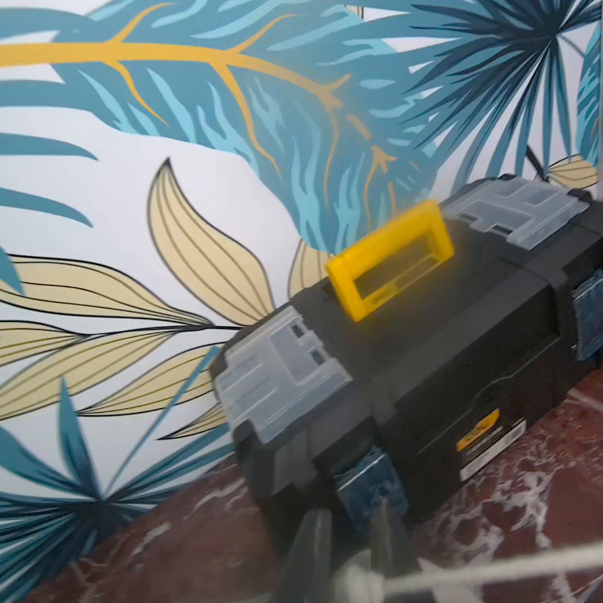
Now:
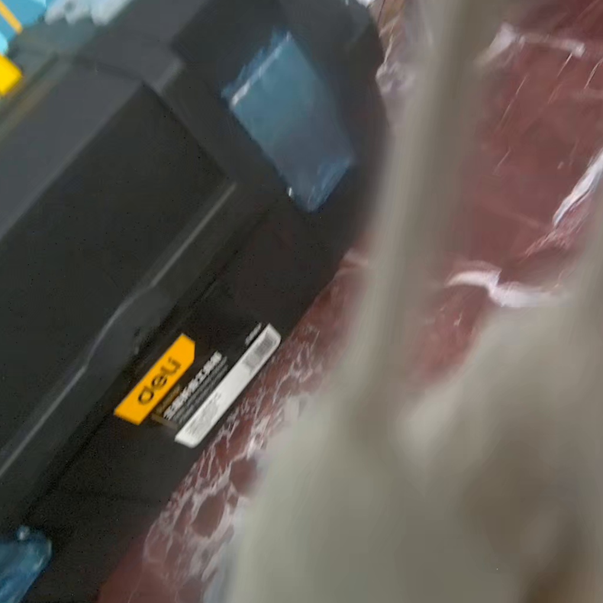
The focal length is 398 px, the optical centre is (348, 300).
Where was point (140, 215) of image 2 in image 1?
[519, 341]
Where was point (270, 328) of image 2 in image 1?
[524, 422]
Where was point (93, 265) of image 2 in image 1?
[494, 359]
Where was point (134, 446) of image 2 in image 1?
[451, 466]
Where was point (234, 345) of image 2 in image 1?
[507, 426]
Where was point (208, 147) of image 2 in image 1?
[558, 317]
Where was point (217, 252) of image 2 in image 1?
[535, 369]
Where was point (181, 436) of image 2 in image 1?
[462, 471]
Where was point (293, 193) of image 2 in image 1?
[574, 347]
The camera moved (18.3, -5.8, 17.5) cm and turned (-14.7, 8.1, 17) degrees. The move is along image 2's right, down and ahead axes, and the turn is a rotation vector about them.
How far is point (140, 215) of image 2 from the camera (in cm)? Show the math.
Same point in image 1: (519, 341)
Lens distortion: small
With the camera's turn undone = (519, 341) rotated by (14.7, -8.1, -17) degrees = (449, 198)
Shift in x = 449 - 140 = 309 px
Pixels from centre = 449 - 348 = 101 px
Depth = (focal length · move right - pixels from centre · move ahead) / shift = (398 · 18.3 - 101 · 17.5) / 309 = (7283.4 - 1767.5) / 309 = 5515.9 / 309 = 17.9 cm
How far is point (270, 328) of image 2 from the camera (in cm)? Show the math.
Same point in image 1: (524, 422)
Lens distortion: small, but non-square pixels can throw off triangulation
Depth by eye ≈ 26.5 cm
